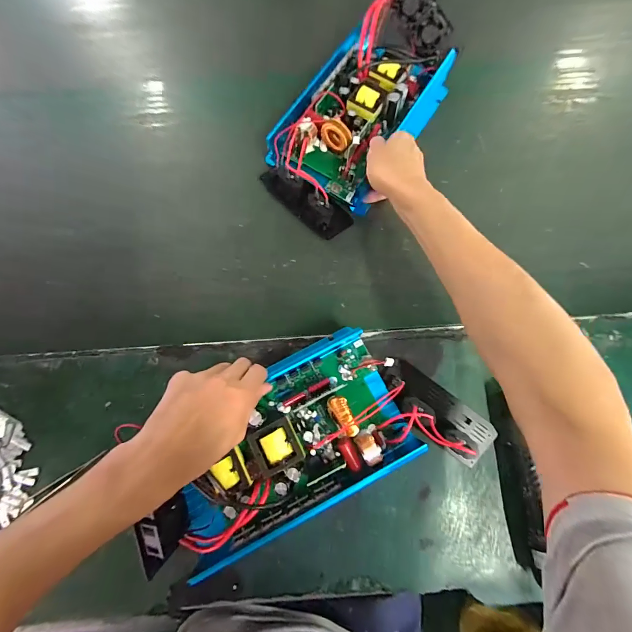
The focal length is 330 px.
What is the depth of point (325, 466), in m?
0.32
